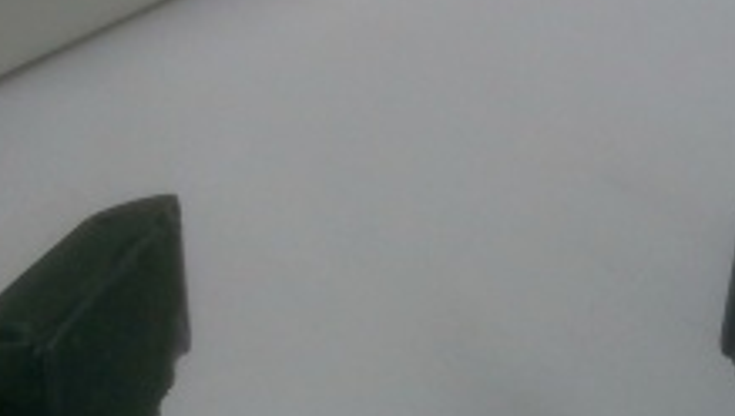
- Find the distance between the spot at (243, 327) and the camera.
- Close to 235 mm.
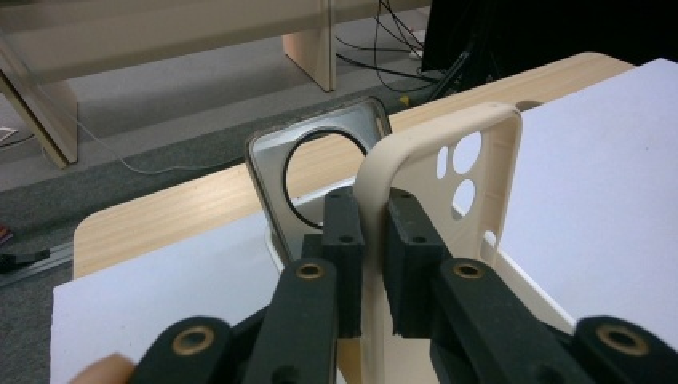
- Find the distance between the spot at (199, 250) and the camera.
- Close to 286 mm.
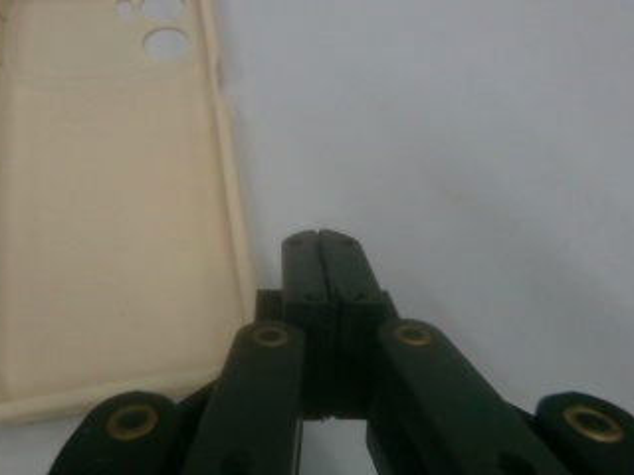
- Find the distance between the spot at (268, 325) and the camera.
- Close to 75 mm.
